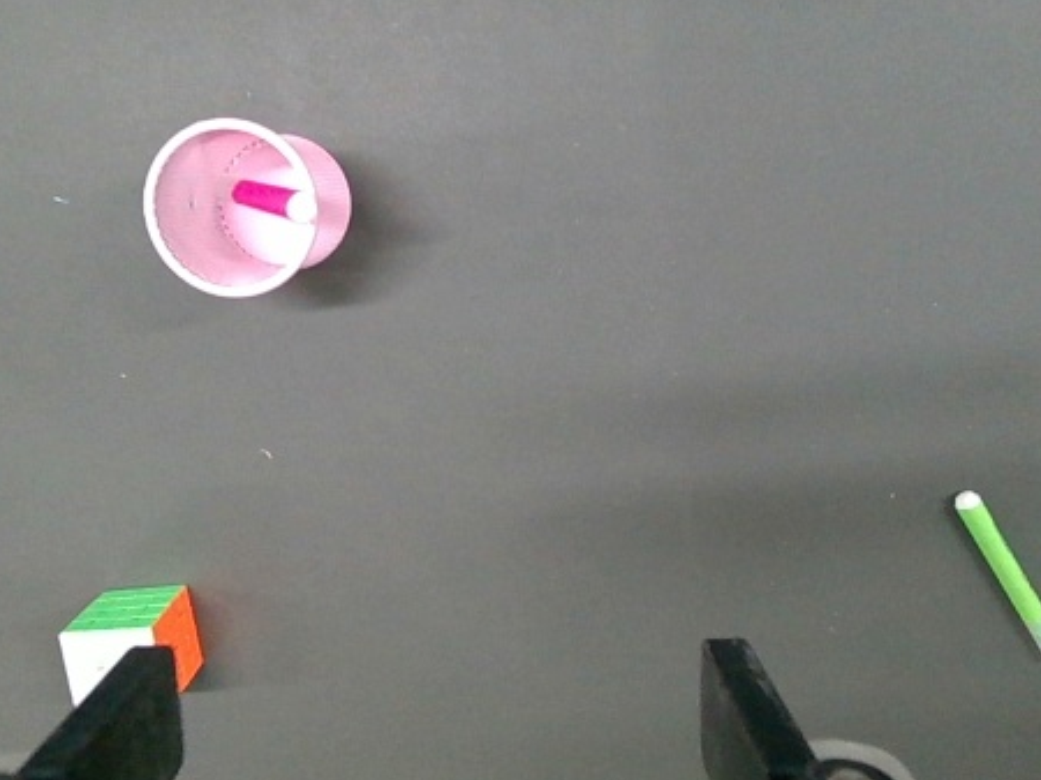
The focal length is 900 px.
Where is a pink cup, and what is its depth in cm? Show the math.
Location: (244, 200)
Endpoints: (146, 182), (338, 240)
Span in the image = √((338 − 146)² + (240 − 182)²) = 201 px
Real span ≈ 10.8 cm
Depth = focal length × real span ÷ span in the image = 900 × 10.8 ÷ 201 = 48.4 cm
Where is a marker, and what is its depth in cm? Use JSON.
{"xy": [972, 512], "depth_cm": 54.5}
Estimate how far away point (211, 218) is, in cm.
51.7
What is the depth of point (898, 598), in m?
0.571
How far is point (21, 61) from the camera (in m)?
0.537
